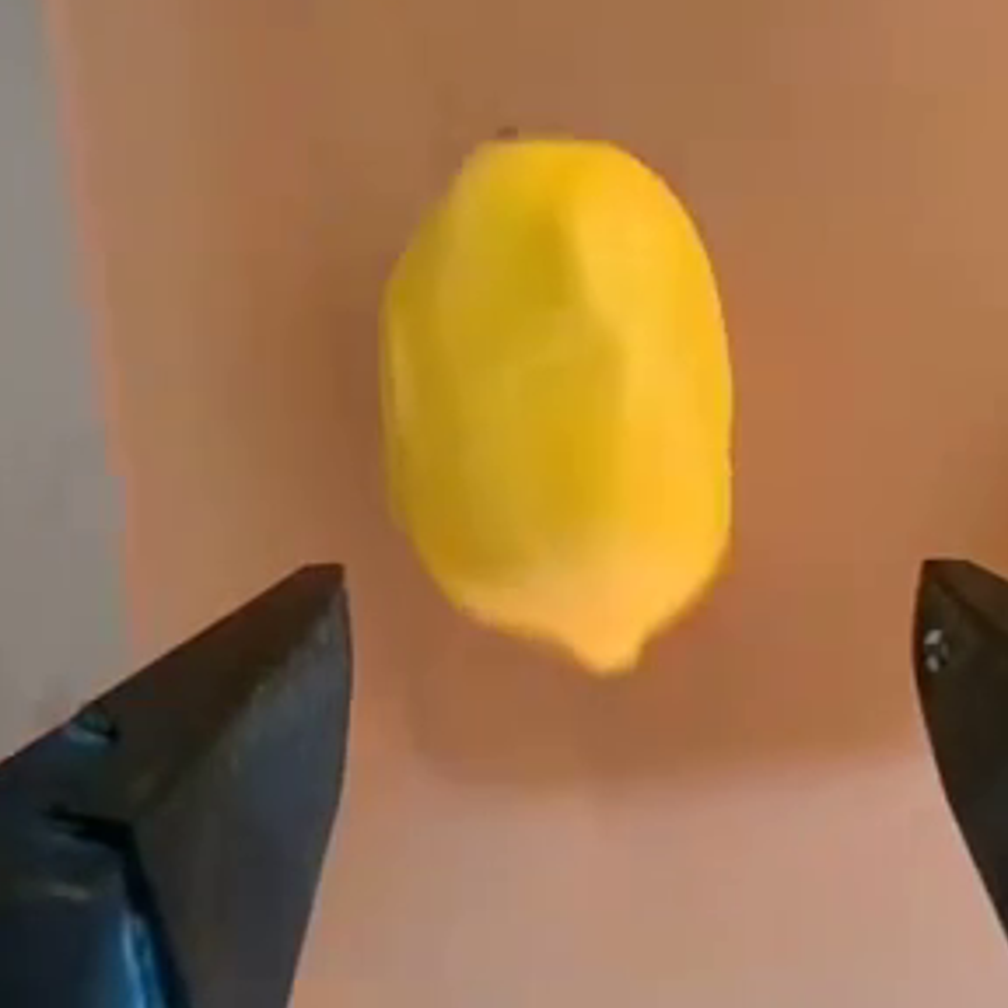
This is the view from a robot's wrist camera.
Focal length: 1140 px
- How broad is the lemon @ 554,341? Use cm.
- 4.4 centimetres
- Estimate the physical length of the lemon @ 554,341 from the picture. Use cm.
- 6.3 centimetres
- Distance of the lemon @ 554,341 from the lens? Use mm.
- 135 millimetres
